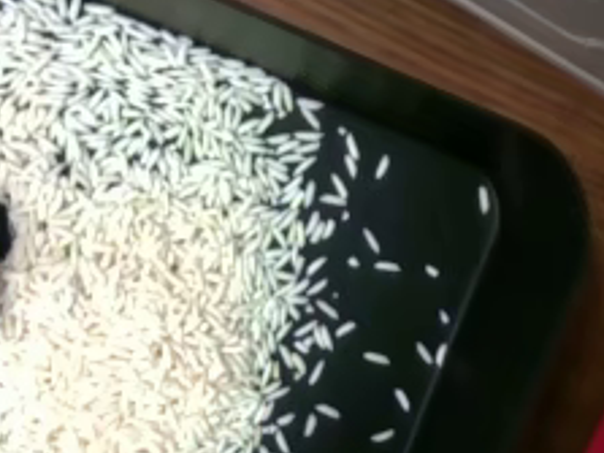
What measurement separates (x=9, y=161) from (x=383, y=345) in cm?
10.0

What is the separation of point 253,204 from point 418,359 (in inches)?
2.35

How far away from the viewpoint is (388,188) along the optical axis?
0.228 meters

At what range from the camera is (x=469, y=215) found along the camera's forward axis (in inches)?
9.07

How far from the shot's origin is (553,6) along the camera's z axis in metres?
0.224

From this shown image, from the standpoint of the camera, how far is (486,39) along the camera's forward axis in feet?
0.747

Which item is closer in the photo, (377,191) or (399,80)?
(399,80)

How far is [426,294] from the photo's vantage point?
232mm

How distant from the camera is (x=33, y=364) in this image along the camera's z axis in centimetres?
22.7

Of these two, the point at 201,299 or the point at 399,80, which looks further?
the point at 201,299

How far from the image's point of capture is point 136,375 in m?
0.229

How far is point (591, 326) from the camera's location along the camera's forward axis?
239 mm

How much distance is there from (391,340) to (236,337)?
0.131 feet

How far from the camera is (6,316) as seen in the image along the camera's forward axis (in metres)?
0.226

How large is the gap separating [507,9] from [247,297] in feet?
0.324

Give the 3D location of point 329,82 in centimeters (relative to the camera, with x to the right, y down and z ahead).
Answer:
(0.7, -3.4, 21.8)

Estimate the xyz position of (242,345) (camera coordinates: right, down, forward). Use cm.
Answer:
(-1.4, 3.1, 23.1)

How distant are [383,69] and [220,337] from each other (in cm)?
7.9

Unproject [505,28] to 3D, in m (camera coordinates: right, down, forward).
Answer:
(0.052, -0.050, 0.221)

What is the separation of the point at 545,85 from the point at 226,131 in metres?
0.084
